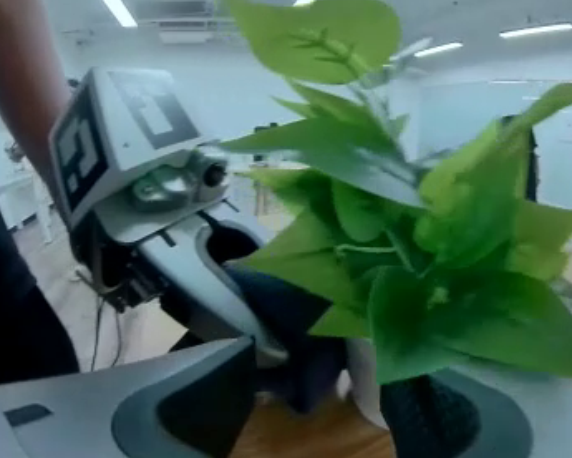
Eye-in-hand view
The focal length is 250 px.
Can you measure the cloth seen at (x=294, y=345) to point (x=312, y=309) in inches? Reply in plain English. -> I get 0.9 inches.
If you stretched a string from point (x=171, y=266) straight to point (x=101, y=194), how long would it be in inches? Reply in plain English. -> Around 2.2 inches, point to point.
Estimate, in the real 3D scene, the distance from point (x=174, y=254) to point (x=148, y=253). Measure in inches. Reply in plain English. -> About 0.6 inches, straight-line.
